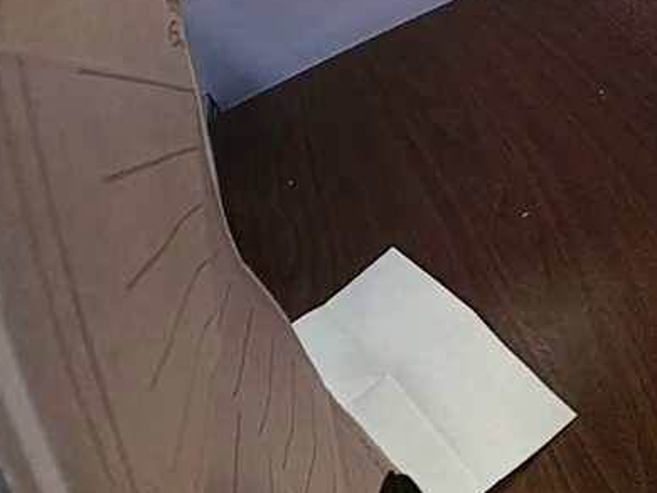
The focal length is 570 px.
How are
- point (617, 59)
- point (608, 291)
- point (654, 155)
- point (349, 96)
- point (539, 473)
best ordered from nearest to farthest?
point (539, 473) < point (608, 291) < point (654, 155) < point (617, 59) < point (349, 96)

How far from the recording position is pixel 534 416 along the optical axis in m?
0.329

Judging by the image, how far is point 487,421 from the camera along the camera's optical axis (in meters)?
0.339

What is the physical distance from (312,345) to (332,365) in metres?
0.028

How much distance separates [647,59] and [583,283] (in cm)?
25.2

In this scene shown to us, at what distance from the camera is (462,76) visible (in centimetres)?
56.3

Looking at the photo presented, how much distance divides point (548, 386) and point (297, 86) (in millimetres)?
488

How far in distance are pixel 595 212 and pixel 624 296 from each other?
0.253ft

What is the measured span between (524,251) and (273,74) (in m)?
0.476

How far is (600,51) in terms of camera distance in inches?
19.61

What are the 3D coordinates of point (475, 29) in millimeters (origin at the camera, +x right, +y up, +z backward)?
(172, 244, -607)

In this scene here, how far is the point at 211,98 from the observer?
76.5 cm

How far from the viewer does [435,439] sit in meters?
0.343

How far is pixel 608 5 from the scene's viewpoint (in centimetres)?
53.4

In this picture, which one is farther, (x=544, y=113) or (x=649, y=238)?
(x=544, y=113)

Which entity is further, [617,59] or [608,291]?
[617,59]

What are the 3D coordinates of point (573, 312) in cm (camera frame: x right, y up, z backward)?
(16.5, -4.6, -36.1)

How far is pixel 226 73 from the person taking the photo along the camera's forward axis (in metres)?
0.742

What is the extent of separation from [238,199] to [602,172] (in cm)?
36.0

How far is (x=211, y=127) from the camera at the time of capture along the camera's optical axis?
0.720 meters

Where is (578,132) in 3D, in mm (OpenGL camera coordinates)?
(215, 94, -450)

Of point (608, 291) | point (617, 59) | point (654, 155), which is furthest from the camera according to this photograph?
point (617, 59)

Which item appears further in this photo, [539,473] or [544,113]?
[544,113]
